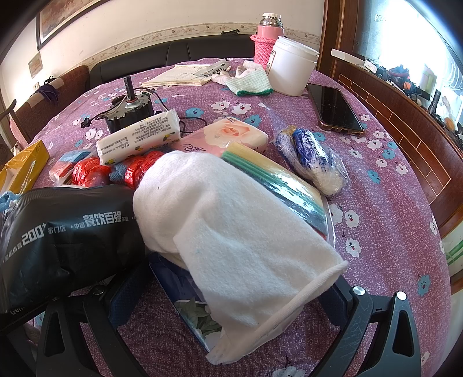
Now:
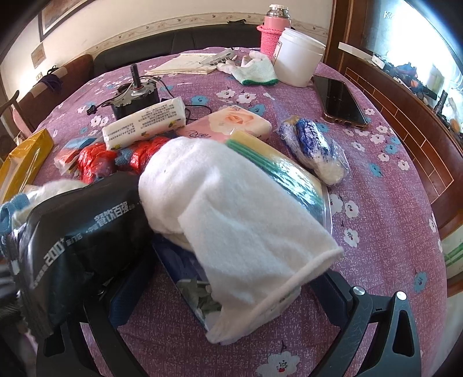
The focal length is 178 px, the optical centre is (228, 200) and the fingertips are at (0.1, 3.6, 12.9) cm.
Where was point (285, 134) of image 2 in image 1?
[282, 145]
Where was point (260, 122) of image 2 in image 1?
[256, 133]
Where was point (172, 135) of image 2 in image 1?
[166, 149]
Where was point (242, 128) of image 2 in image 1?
[238, 140]
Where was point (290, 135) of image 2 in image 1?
[287, 145]
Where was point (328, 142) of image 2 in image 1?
[325, 152]
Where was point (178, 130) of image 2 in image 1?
[173, 143]
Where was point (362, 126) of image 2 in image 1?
[359, 132]
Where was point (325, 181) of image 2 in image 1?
[324, 192]
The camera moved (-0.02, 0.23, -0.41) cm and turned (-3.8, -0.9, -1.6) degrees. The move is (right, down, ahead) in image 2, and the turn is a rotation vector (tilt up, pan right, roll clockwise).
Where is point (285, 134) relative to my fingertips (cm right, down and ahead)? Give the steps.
In image 1: (282, 145)
Lens distortion: small
With the camera's turn undone = (282, 145) rotated by (3.8, 0.9, 1.6) degrees = (288, 133)
Disparity in x = 288 − 285 = 3 px, too small to triangulate
Depth by eye ≈ 15.4 cm
Right of the camera ≈ 5.4 cm
Down from the camera ≈ -6.1 cm
Offset = (right, down, depth) − fingertips = (5.4, -6.1, 15.4) − (0.1, 3.6, 12.9) = (5.3, -9.7, 2.5) cm
Between the fingers? no
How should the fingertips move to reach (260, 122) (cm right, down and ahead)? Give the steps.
In image 1: (256, 133)
Lens distortion: small
With the camera's turn undone = (256, 133) rotated by (3.8, 0.9, 1.6) degrees = (262, 120)
Disparity in x = 262 − 260 = 2 px, too small to triangulate
Depth by eye ≈ 15.7 cm
Right of the camera ≈ 3.0 cm
Down from the camera ≈ -7.4 cm
Offset = (right, down, depth) − fingertips = (3.0, -7.4, 15.7) − (0.1, 3.6, 12.9) = (2.9, -11.0, 2.8) cm
Between the fingers? no
